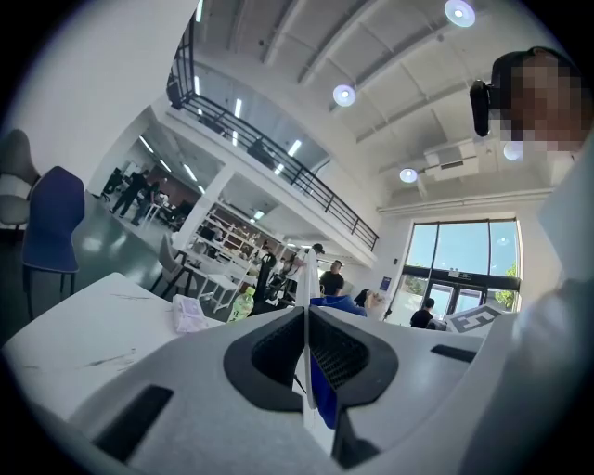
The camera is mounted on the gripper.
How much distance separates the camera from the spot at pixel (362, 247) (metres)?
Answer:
4.399 metres.
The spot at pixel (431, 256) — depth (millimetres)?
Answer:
3436 millimetres.
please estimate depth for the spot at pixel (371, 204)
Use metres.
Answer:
5.224 metres.
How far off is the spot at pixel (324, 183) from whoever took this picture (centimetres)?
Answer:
426.8 centimetres.
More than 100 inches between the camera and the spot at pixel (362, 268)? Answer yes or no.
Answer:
Yes.
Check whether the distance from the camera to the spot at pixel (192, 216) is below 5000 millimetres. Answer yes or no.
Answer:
Yes.
